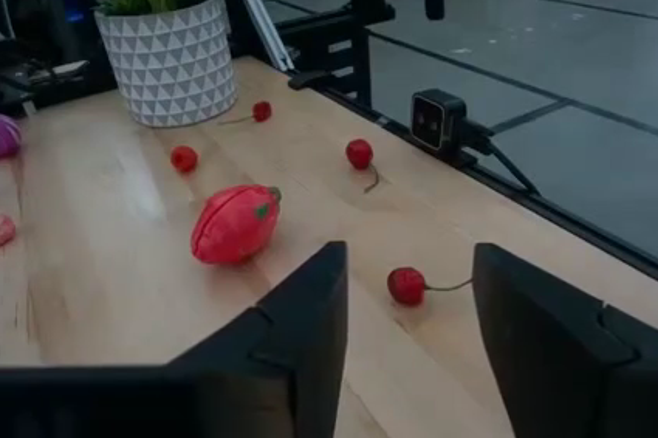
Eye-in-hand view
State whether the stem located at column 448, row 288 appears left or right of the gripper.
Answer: Right.
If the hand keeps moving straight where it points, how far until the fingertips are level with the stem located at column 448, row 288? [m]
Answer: ~0.186 m.
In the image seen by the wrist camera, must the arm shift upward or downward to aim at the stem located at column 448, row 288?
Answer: Down.
